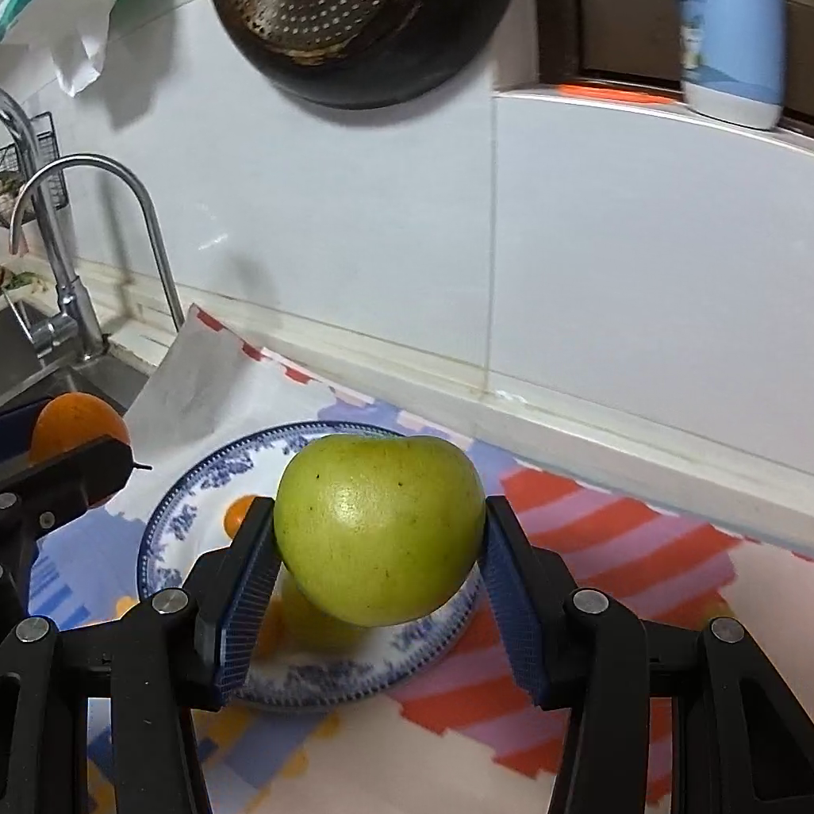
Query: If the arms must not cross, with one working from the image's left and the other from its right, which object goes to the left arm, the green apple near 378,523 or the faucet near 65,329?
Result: the faucet
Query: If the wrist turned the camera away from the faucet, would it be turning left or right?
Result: right
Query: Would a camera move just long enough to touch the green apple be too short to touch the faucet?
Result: yes
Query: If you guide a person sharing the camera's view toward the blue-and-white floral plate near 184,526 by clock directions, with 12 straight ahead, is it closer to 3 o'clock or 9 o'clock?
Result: 9 o'clock
